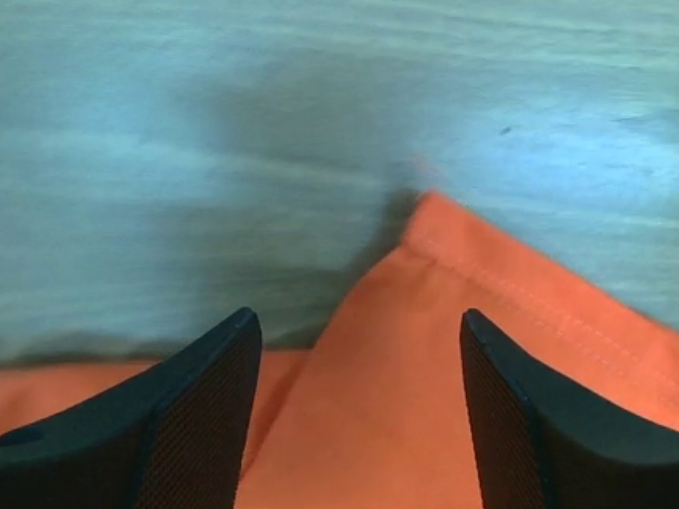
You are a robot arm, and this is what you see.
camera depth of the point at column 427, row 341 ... 17.9cm.
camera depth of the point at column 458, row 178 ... 17.5cm.
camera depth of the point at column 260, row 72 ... 16.4cm.
